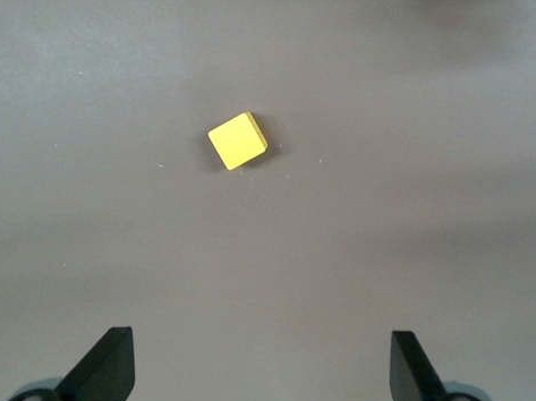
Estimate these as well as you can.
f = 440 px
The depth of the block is 498 mm.
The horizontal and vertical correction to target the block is 50 mm to the left and 68 mm up.
